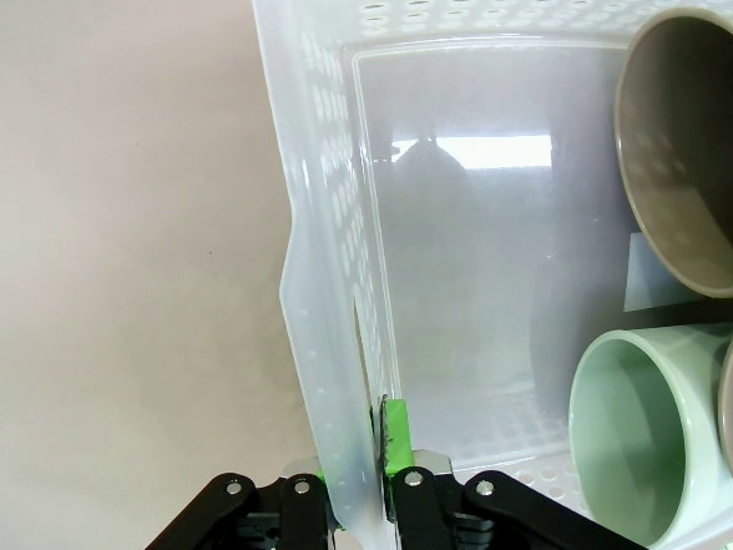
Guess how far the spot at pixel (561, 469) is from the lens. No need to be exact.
22 cm
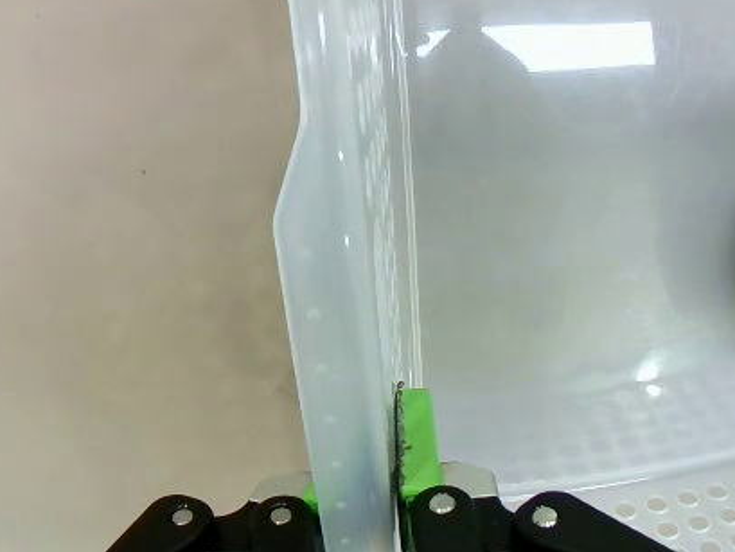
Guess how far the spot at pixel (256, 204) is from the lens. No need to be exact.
20 cm
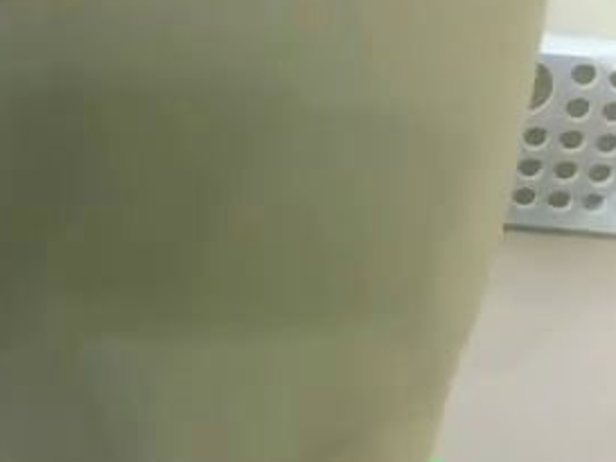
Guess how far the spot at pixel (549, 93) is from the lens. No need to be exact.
23 cm
